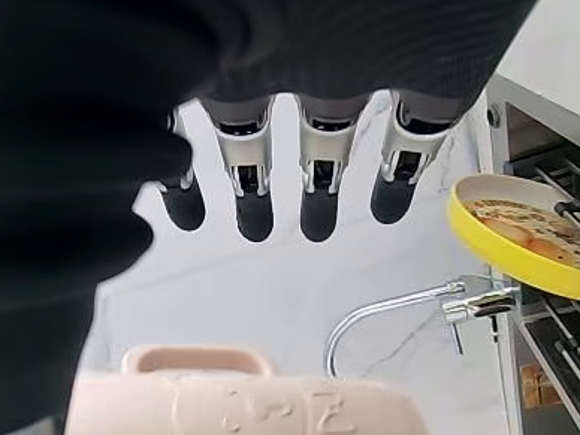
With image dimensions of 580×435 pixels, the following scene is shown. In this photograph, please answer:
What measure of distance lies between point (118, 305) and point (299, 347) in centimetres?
36.1

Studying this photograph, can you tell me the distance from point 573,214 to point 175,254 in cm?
59.1

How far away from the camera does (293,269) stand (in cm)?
84.4

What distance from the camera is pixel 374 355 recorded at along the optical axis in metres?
0.94

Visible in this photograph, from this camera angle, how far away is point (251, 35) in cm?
7.0

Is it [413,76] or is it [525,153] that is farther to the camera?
[525,153]

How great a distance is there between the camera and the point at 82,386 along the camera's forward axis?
14.5cm

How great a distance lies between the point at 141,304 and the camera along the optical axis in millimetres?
856

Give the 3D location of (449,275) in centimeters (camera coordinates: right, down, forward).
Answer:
(28.6, 10.6, 85.5)

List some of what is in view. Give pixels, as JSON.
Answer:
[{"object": "yellow plate", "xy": [543, 241]}]

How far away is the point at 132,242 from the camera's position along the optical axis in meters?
0.07

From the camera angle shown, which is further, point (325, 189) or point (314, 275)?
point (314, 275)

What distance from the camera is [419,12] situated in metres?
0.07

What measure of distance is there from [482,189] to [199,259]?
48.7 cm

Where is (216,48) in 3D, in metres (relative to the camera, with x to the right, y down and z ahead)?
(-0.010, -0.021, 0.065)

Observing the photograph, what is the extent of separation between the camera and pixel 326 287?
2.837ft

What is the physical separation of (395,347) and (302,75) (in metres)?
0.92
